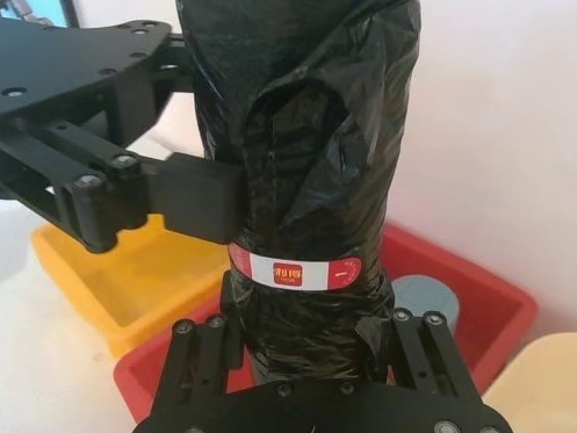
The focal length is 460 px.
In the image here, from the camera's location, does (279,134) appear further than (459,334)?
No

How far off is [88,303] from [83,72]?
0.836 feet

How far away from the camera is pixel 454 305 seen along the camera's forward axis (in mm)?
301

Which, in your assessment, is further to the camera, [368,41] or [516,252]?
[516,252]

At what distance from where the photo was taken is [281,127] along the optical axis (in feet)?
0.332

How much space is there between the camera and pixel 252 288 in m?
0.138

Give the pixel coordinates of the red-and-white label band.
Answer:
[304, 271]

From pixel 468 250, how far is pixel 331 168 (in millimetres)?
289

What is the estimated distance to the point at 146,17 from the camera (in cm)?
60.3

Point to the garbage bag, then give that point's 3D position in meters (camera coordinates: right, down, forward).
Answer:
(309, 118), at (0.005, -0.021, 0.099)

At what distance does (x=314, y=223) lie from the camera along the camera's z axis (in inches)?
4.53

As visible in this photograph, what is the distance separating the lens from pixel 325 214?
113 millimetres

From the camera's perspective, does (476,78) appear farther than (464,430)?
Yes

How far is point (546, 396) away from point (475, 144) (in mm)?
178

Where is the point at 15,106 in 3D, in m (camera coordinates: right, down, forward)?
(-0.068, -0.027, 0.111)

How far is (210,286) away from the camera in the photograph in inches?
13.80

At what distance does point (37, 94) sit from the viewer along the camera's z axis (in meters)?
0.117

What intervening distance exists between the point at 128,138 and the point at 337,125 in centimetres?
7.3

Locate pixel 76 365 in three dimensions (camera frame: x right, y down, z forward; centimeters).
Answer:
(-17.5, 12.2, 37.8)
